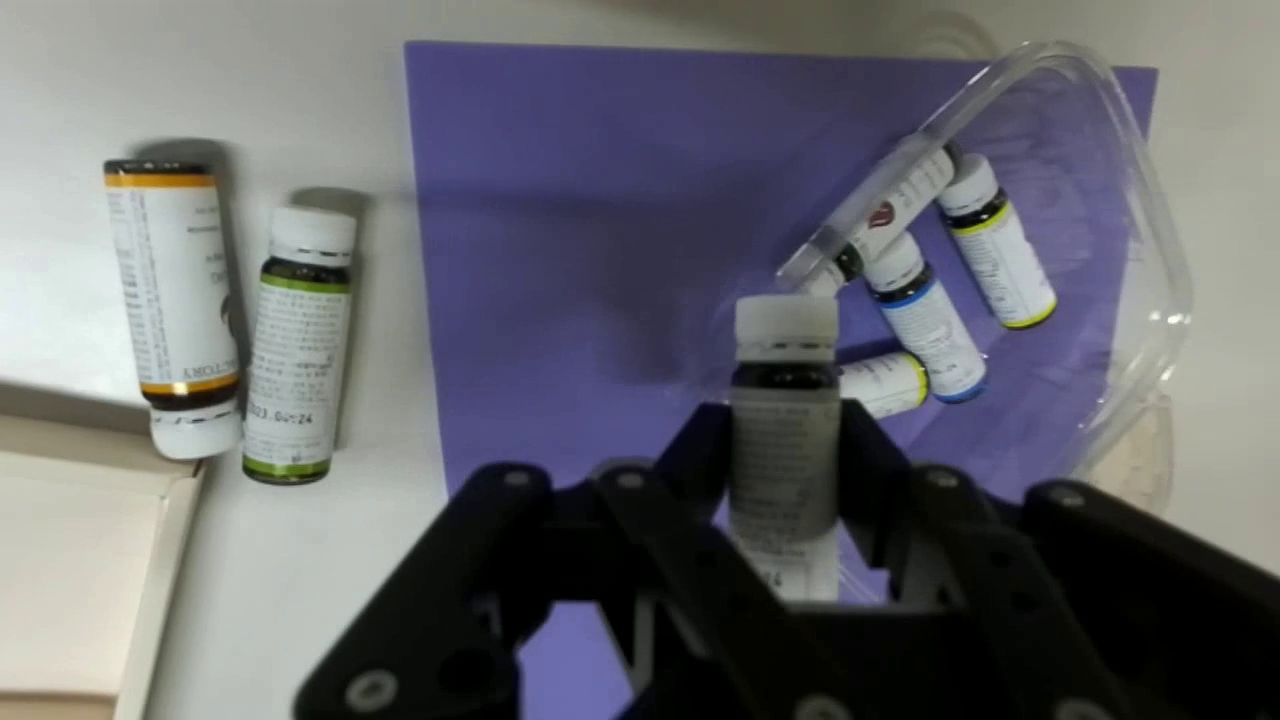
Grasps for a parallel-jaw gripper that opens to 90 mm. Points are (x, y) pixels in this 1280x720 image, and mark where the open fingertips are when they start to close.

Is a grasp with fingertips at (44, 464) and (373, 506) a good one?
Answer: No

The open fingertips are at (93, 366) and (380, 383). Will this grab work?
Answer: Yes

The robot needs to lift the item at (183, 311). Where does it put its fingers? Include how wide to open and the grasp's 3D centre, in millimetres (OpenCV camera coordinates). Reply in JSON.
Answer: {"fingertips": [[56, 314], [399, 358]], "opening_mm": 87, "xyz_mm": [-116, -7, 212]}

